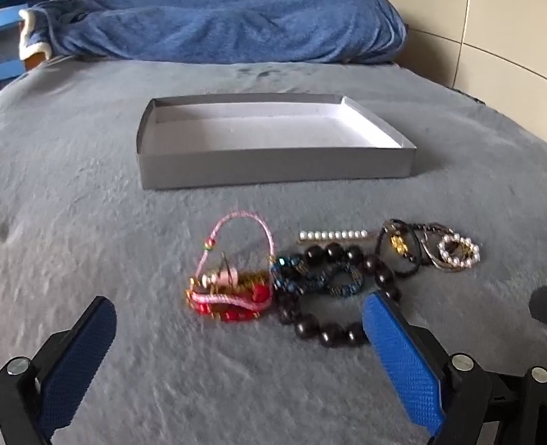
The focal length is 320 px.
distance from camera to the point at column 389, row 175?
Options: 33.9 cm | 14.3 cm | 22.0 cm
33.9 cm
Along the viewing direction, how far away is the point at column 32, row 181?
Options: 16.1 cm | 26.7 cm
26.7 cm
Tell me which of the point at column 406, row 276 and the point at column 491, row 352 sits nearer to the lens.
Options: the point at column 406, row 276 | the point at column 491, row 352
the point at column 491, row 352
If I'm looking through this camera, how far away is the point at column 147, row 354?
Options: 32.7 cm | 70.4 cm | 151.7 cm | 15.2 cm
15.2 cm
Distance of the point at column 192, row 121 from camera < 30 cm?
Options: Yes | No
No
Depth of the point at column 187, row 26 from the viewer?
Options: 87.7 cm | 62.2 cm
87.7 cm
Say how far the point at column 32, row 181 is from the point at column 389, row 175.
Options: 39.1 cm | 83.6 cm
39.1 cm
what is distance between the point at column 192, row 121 and the point at column 406, row 276
Options: 22.3 cm | 9.7 cm | 33.7 cm | 14.7 cm
33.7 cm
